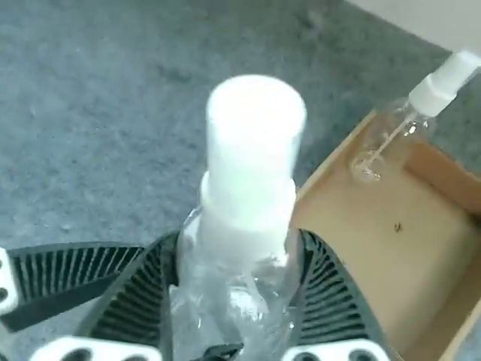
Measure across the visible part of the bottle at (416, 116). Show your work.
Actual size ≈ 3.2 cm
Endpoints: (397, 100), (432, 131)
Size in the image = √((432 - 397)² + (131 - 100)²) = 47 px
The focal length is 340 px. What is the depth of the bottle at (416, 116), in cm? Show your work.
Distance from the camera = focal length · actual size / size in the image = 340 · 3.2 / 47 = 23.1 cm
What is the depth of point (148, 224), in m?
0.302
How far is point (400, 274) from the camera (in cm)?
28.7
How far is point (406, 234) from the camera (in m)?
0.299
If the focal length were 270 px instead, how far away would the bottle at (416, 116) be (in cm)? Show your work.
Distance from the camera = focal length · actual size / size in the image = 270 · 3.2 / 47 = 18.4 cm
